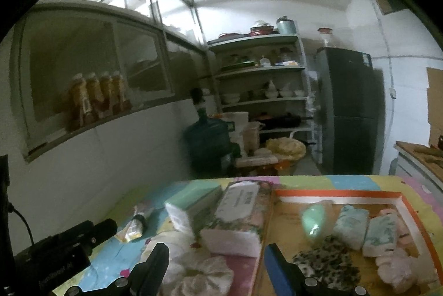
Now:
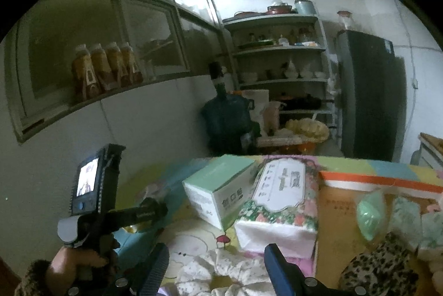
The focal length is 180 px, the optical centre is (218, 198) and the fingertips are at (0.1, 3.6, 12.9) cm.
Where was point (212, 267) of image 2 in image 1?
[186, 264]
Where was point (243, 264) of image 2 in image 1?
[207, 260]
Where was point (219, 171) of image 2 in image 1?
[192, 193]
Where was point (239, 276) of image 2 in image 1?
[204, 268]
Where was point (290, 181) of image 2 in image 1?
[244, 199]
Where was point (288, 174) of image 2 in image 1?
[243, 194]
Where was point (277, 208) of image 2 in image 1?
[230, 219]
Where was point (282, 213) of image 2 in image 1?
[233, 223]
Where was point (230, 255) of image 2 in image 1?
[199, 255]
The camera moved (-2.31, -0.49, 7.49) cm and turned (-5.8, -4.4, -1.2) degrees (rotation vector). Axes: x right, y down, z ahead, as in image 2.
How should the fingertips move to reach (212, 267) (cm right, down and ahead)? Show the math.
In image 1: (186, 264)
Lens distortion: small
Corrected for the turn = (186, 264) rotated by (5.8, 4.4, 1.2) degrees = (200, 243)
Shift in y = 243 - 267 = -24 px
Pixels from centre = 243 - 198 = 45 px
Depth = (focal length × move down - pixels from centre × move ahead) / shift = (180 × (-0.49) - 45 × 7.49) / (-24) = (-88.2 - 337.05) / (-24) = -425.25 / (-24) = 17.7 cm
Right of the camera ≈ -0.6 cm
Down from the camera ≈ 7.2 cm
From the fingertips = (right, down, depth) - fingertips = (-0.6, 7.2, 17.7) - (0.1, 3.6, 12.9) = (-0.7, 3.6, 4.8) cm
Between the fingers? no
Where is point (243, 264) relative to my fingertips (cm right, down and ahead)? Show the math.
In image 1: (207, 260)
Lens distortion: small
Corrected for the turn = (207, 260) rotated by (5.8, 4.4, 1.2) degrees = (220, 240)
Shift in y = 240 - 264 = -24 px
Pixels from centre = 240 - 198 = 42 px
Depth = (focal length × move down - pixels from centre × move ahead) / shift = (180 × (-0.49) - 42 × 7.49) / (-24) = (-88.2 - 314.58) / (-24) = -402.78 / (-24) = 16.8 cm
Right of the camera ≈ 2.5 cm
Down from the camera ≈ 6.5 cm
From the fingertips = (right, down, depth) - fingertips = (2.5, 6.5, 16.8) - (0.1, 3.6, 12.9) = (2.4, 2.9, 3.9) cm
Between the fingers? no
